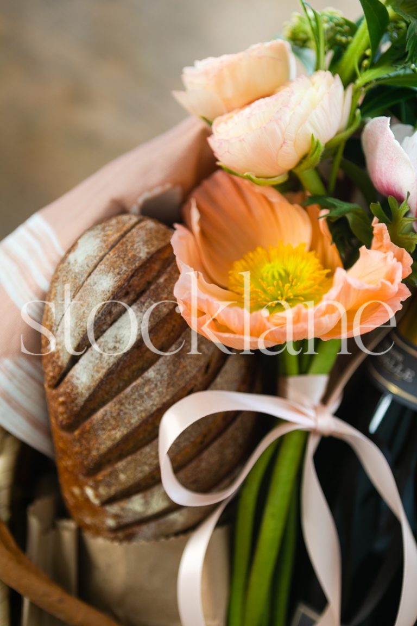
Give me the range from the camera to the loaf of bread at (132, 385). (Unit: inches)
15.3
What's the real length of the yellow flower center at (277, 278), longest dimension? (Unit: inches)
1.9
